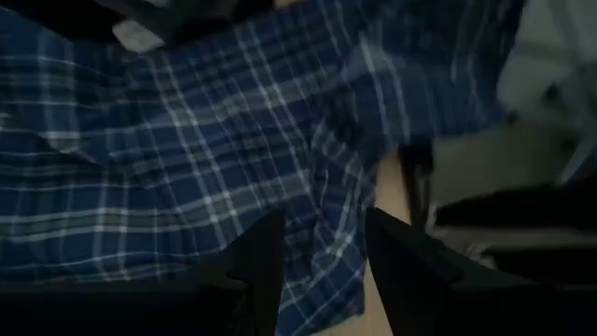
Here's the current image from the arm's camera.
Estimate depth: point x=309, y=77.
35.8 centimetres
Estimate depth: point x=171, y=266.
27.4 centimetres
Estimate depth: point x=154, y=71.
33.1 centimetres
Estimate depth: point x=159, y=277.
27.0 centimetres
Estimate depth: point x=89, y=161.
27.6 centimetres
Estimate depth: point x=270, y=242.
7.9 centimetres
